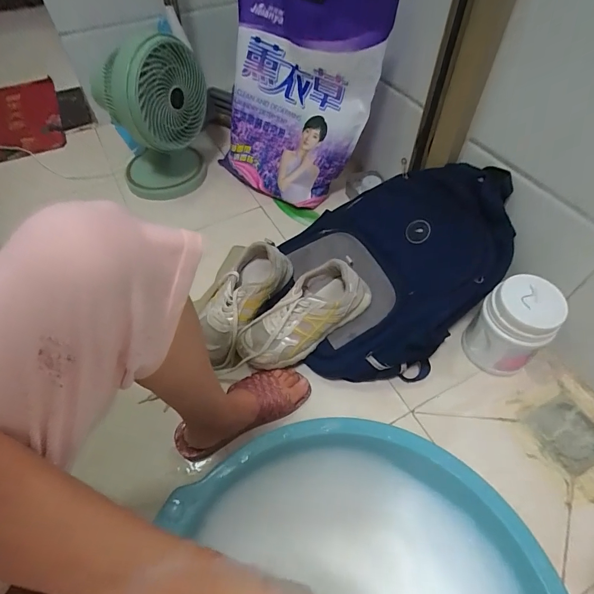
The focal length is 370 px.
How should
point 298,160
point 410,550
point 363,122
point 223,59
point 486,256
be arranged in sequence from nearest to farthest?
point 410,550
point 486,256
point 363,122
point 298,160
point 223,59

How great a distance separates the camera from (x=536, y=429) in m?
0.616

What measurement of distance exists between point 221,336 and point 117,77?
1.913 feet

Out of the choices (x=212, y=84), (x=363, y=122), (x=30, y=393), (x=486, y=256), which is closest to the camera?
(x=30, y=393)

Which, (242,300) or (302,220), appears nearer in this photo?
(242,300)

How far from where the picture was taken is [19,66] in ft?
4.569

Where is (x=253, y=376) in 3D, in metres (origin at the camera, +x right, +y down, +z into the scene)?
(-0.075, 0.137, 0.644)

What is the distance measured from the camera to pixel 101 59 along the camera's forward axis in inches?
33.64

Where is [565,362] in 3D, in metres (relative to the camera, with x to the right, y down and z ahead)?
(0.465, 0.114, 0.648)

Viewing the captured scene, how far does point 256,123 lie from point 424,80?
0.407 m

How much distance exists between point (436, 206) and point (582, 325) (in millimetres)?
309

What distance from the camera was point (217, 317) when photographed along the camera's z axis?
667 mm

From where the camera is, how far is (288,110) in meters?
0.856

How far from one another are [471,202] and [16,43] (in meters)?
1.711

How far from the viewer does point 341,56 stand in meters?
0.732

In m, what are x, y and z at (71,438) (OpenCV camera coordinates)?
(-0.186, 0.117, 0.307)

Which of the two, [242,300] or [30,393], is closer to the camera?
[30,393]

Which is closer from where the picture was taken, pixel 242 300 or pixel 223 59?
pixel 242 300

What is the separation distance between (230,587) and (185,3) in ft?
4.754

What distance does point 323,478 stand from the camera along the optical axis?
455 millimetres

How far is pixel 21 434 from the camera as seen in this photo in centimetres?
28.2

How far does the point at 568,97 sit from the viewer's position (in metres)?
0.589

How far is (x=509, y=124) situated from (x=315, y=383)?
564 millimetres
